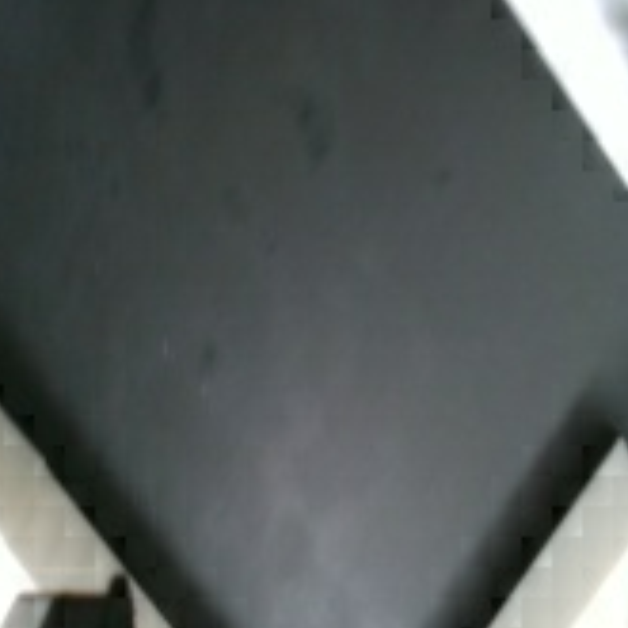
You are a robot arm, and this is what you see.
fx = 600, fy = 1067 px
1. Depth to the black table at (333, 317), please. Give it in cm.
Depth: 21.3 centimetres.
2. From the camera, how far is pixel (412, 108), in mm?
Estimated at 197 millimetres.
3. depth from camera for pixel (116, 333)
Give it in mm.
Pixel (116, 333) sits about 220 millimetres away.
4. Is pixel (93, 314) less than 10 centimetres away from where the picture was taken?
No
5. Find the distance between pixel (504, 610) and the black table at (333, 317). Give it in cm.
Approximately 9.5 centimetres.
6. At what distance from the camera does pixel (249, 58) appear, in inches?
About 7.8 inches.
